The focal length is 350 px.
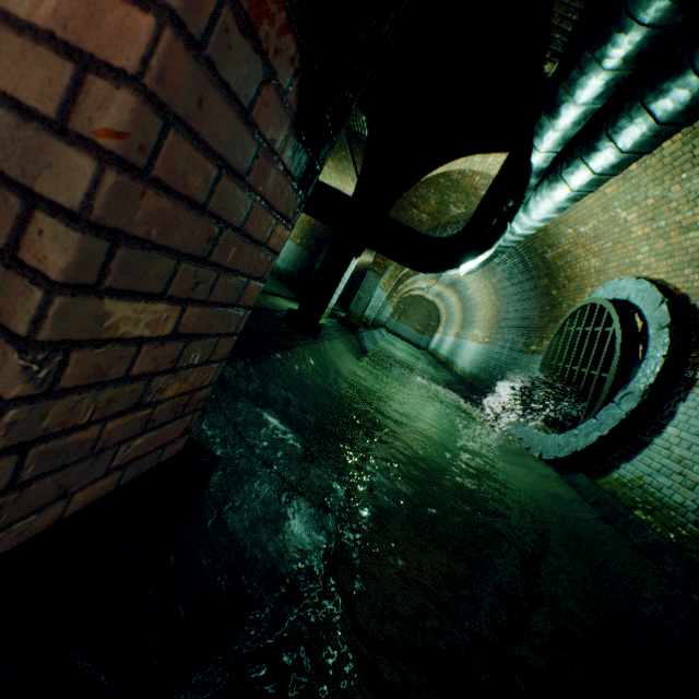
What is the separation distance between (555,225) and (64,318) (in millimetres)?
8895

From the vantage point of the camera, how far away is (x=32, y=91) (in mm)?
456

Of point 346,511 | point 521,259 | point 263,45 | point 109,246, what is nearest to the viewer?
point 109,246

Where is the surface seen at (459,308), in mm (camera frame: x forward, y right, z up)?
(22328, 7012, 2617)

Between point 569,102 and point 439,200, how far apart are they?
530 cm

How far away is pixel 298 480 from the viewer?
7.26ft

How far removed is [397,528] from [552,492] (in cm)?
340

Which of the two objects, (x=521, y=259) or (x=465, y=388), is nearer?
(x=521, y=259)

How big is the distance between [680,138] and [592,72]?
5.89 feet

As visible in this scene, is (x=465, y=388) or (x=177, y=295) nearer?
(x=177, y=295)

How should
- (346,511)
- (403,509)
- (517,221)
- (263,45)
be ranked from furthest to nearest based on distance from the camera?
(517,221) → (403,509) → (346,511) → (263,45)

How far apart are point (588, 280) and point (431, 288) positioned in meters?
18.1

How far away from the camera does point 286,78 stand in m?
0.69

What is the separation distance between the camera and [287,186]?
3.00 ft

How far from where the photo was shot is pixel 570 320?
22.3ft

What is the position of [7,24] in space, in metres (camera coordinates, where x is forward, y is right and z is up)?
(0.45, -0.44, 0.42)

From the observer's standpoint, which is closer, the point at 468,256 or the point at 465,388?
the point at 468,256

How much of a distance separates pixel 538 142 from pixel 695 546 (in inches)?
189

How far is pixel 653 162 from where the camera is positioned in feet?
15.1

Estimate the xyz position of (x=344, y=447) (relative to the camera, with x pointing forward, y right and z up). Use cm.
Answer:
(310, -4, -87)

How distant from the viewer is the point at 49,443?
2.01 feet

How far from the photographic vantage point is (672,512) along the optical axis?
3672 mm

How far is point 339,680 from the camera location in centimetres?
135
